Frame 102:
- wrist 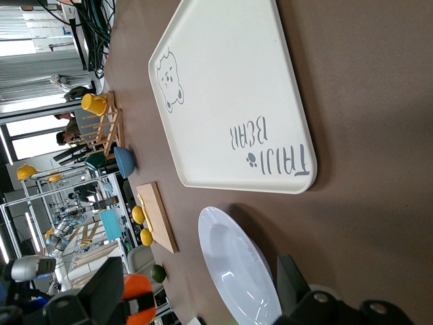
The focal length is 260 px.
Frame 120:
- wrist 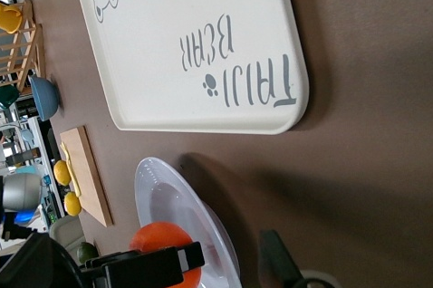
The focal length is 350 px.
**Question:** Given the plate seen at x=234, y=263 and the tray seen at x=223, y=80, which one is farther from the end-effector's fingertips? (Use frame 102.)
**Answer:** The plate

